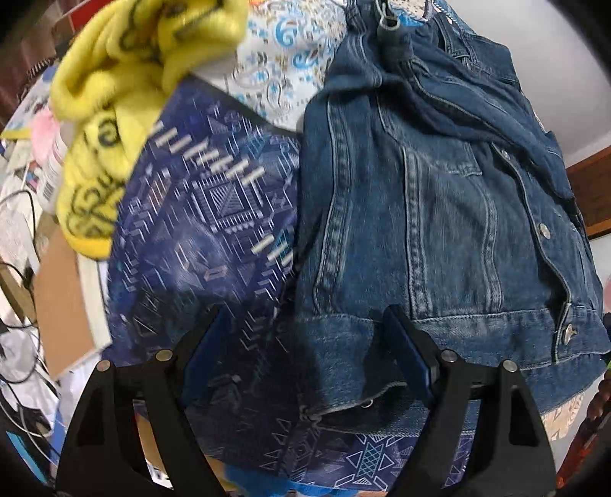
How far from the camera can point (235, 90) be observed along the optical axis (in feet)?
0.339

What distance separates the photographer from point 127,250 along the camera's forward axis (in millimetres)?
107

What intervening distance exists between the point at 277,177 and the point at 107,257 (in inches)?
4.83

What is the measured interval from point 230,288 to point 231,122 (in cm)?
9.0

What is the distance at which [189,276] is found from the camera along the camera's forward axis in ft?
0.378

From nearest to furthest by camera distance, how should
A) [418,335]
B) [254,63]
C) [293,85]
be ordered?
[418,335]
[254,63]
[293,85]

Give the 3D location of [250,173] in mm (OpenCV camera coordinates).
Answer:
(-31, -40, 122)

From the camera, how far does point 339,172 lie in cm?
12.3

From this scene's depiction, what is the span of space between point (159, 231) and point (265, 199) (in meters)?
0.063

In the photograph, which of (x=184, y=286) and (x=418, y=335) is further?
(x=184, y=286)

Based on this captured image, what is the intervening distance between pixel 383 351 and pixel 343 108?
5.57 inches

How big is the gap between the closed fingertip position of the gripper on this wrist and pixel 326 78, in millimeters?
151

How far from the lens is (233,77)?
0.323 feet

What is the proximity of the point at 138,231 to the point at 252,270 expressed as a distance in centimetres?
7.2

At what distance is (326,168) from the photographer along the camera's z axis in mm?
124

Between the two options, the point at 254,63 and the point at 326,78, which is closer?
the point at 254,63

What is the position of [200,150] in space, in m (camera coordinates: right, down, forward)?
(-0.058, -0.053, 0.113)

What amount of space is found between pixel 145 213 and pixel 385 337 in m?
0.142

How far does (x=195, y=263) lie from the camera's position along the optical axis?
11.7 centimetres

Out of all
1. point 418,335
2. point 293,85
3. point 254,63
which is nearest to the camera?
point 418,335

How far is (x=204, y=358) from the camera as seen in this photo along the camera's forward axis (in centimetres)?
7.5

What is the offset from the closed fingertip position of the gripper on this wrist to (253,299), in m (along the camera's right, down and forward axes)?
(-0.028, -0.007, -0.009)

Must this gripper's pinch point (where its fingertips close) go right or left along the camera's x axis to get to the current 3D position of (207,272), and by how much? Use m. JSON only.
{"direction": "left", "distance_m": 0.053}

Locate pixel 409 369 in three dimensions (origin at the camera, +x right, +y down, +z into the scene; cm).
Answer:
(3.7, 4.5, 7.1)

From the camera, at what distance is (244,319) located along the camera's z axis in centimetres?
11.8
